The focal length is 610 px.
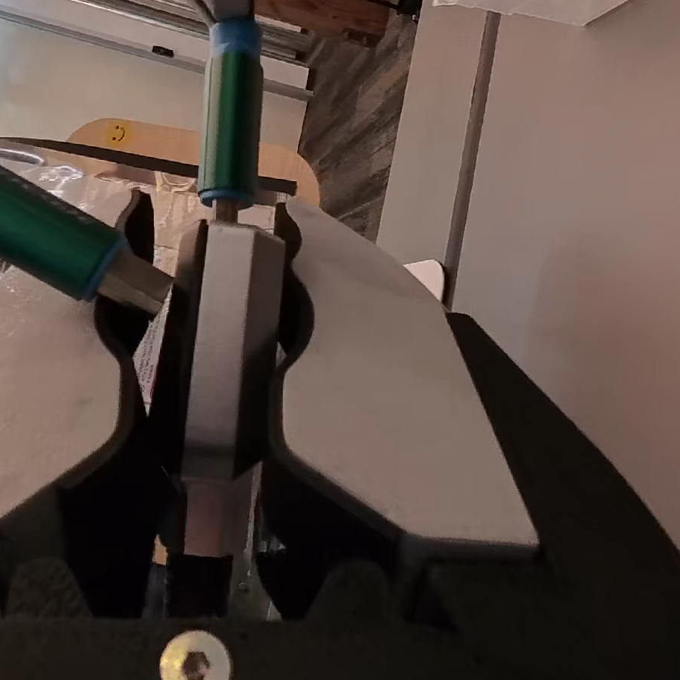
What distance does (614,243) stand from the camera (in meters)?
0.37

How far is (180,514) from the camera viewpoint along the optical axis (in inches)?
3.66

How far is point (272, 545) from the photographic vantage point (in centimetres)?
14.0

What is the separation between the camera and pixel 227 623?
0.06 m

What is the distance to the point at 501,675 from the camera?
5.9cm

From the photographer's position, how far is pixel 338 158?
10.993ft

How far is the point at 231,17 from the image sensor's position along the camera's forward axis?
98 millimetres
